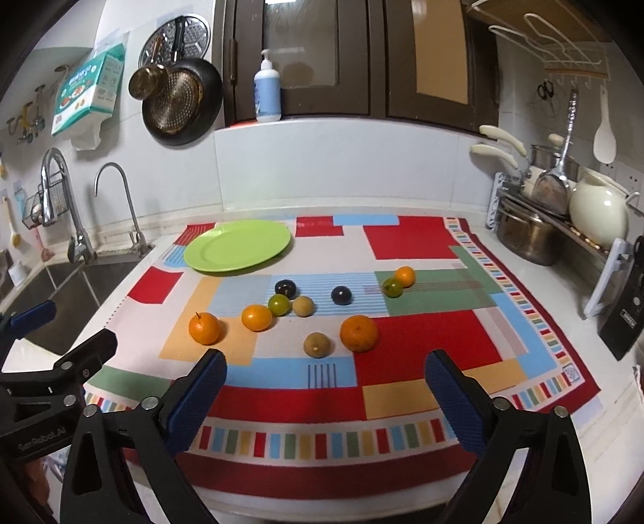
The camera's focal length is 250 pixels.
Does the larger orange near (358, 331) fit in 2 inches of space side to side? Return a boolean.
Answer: True
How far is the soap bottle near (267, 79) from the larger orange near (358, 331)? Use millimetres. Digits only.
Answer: 529
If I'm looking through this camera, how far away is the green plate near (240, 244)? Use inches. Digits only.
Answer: 18.9
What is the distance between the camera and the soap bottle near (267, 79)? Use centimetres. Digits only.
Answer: 39.7
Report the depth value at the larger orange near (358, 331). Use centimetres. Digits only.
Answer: 25.0
